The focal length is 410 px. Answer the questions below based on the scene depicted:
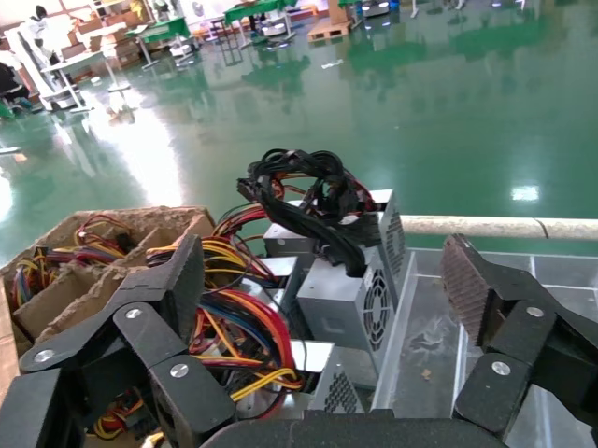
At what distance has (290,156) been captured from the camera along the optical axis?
43.4 centimetres

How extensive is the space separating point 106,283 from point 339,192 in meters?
0.306

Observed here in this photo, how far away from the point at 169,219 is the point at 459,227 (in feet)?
1.311

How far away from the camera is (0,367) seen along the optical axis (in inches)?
14.97

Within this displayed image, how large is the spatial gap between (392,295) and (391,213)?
100 millimetres

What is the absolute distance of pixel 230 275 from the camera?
1.445 ft

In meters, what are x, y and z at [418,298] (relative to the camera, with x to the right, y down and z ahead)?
(0.157, 0.098, 0.537)

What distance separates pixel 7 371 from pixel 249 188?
28.6 centimetres

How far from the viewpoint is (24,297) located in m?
0.506

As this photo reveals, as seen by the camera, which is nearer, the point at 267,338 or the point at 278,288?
the point at 267,338

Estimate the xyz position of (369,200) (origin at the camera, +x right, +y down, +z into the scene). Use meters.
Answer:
(0.082, -0.028, 0.476)

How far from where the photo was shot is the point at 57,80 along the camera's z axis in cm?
661.4

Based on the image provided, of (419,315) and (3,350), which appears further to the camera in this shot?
(419,315)

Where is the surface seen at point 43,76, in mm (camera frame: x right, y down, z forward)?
(-4067, -2357, 6422)

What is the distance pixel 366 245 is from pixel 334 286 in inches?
2.59

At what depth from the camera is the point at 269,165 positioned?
430 mm

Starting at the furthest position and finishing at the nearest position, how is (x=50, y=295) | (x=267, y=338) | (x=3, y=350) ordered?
(x=50, y=295) → (x=3, y=350) → (x=267, y=338)

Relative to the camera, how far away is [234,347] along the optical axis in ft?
1.064

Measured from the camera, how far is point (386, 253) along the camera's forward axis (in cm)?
47.4

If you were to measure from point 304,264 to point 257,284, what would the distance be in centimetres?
6.1

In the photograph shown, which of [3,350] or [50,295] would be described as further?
[50,295]

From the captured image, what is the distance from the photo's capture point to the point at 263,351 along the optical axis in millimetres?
323

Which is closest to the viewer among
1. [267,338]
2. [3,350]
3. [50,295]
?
[267,338]
